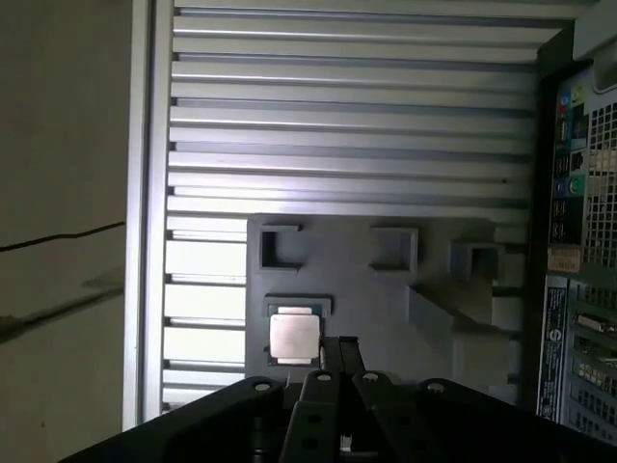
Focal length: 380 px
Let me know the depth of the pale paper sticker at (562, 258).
30.0 centimetres
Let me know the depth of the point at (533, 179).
33.1 centimetres
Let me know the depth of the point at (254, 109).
33.8 centimetres
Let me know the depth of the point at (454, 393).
10.8 centimetres
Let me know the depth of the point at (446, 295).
33.5 centimetres
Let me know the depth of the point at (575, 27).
27.7 centimetres
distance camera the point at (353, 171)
33.8 centimetres
